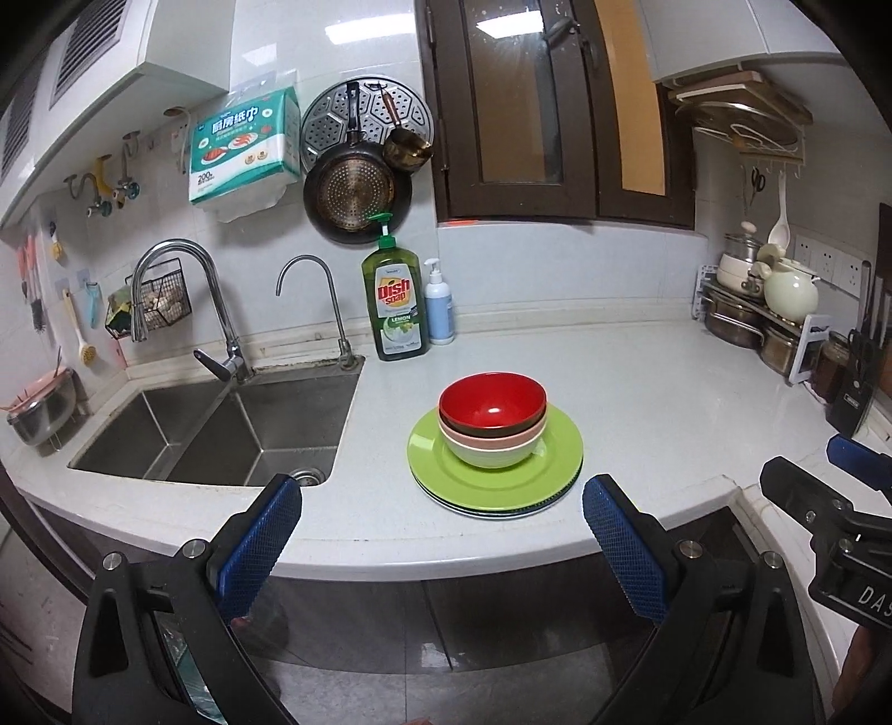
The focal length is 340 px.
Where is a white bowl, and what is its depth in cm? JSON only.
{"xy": [475, 457], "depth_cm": 36.6}
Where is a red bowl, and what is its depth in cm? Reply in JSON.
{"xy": [488, 404], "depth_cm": 42.8}
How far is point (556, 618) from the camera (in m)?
0.47
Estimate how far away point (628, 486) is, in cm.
35.4
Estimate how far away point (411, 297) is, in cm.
64.1
